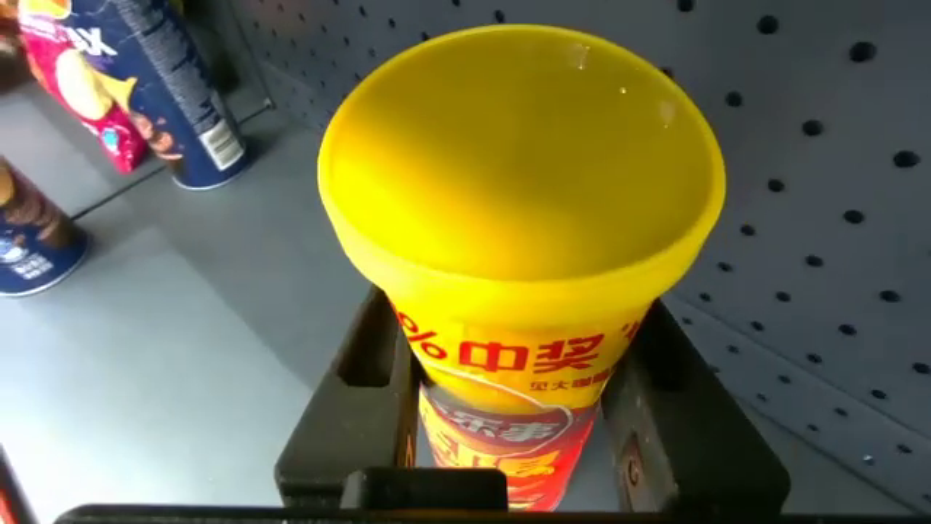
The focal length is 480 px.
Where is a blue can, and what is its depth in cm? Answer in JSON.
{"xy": [127, 34], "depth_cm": 28.0}
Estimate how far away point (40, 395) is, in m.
0.279
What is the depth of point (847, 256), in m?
0.172
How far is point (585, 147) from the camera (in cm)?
7.3
